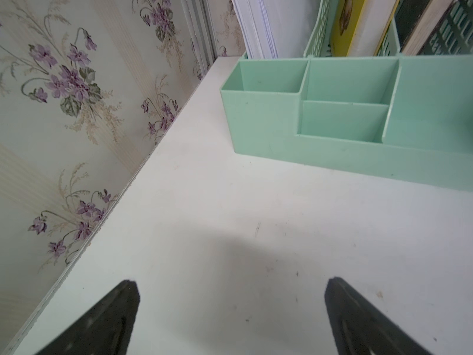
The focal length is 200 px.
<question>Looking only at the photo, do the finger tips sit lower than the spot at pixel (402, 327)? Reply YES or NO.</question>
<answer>NO</answer>
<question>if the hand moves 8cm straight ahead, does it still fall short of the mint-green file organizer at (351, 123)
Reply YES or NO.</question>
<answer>YES</answer>
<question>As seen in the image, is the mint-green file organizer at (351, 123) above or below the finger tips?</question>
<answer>above</answer>
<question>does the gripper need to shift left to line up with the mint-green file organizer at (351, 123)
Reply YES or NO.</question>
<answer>NO</answer>
